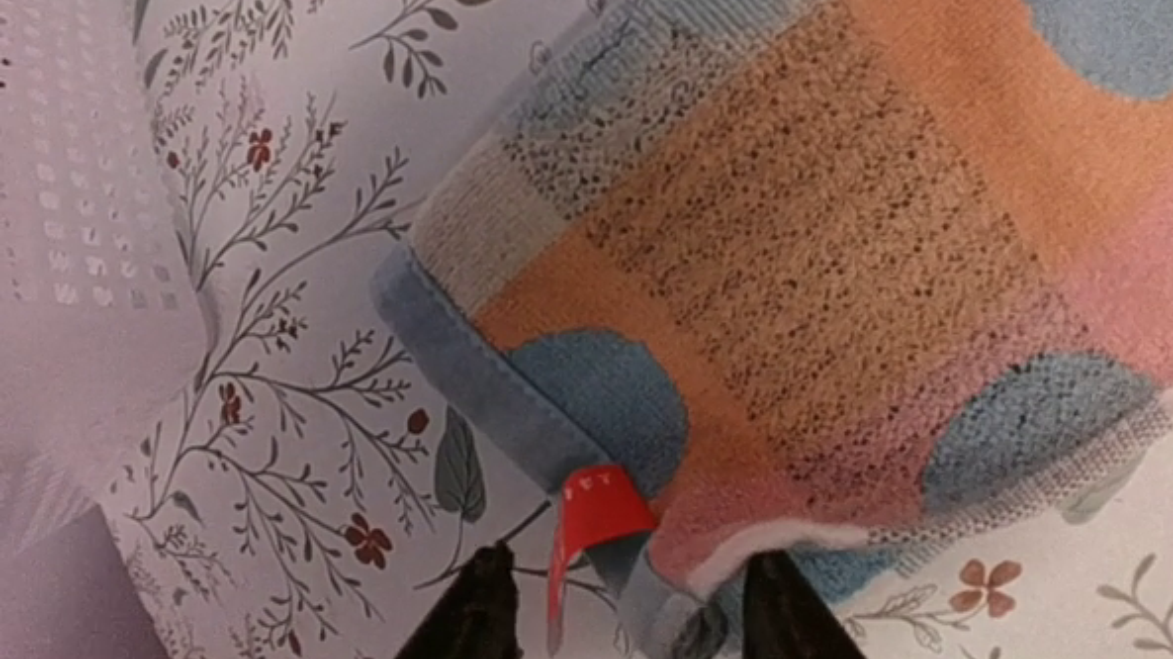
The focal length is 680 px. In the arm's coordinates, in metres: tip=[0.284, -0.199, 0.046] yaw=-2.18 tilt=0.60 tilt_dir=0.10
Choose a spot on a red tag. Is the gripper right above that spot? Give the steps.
Red tag: pixel (604, 509)
Where the gripper would land: (683, 519)
Gap right in the picture ≈ -0.014 m
Gap up in the picture ≈ 0.001 m
Picture right, in the arm's axes = (cos(yaw), sin(yaw)) = (cos(-2.18), sin(-2.18)) = (-0.572, -0.820)
Picture up, in the arm's axes = (-sin(yaw), cos(yaw)) = (0.820, -0.572)
Move = gap right × picture right + gap up × picture up = -0.014 × (-0.572, -0.820) + 0.001 × (0.820, -0.572) = (0.009, 0.011) m
Target = tip + move = (0.284, -0.199) + (0.009, 0.011) = (0.293, -0.188) m
Distance to move = √(0.009² + 0.011²) = 0.014 m
Lined up (within 0.02 m)? 0.014 < 0.02, so yes
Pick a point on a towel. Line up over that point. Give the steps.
Towel: pixel (867, 238)
Where the gripper would land: (683, 519)
Gap right in the picture ≈ 0.031 m
Gap up in the picture ≈ 0.051 m
Picture right, in the arm's axes = (cos(yaw), sin(yaw)) = (cos(-2.18), sin(-2.18)) = (-0.572, -0.820)
Picture up, in the arm's axes = (-sin(yaw), cos(yaw)) = (0.820, -0.572)
Move = gap right × picture right + gap up × picture up = 0.031 × (-0.572, -0.820) + 0.051 × (0.820, -0.572) = (0.024, -0.055) m
Target = tip + move = (0.284, -0.199) + (0.024, -0.055) = (0.308, -0.254) m
Distance to move = √(0.024² + (-0.055)²) = 0.060 m
Lined up already (within 0.02 m)? 0.060 ≥ 0.02, so no
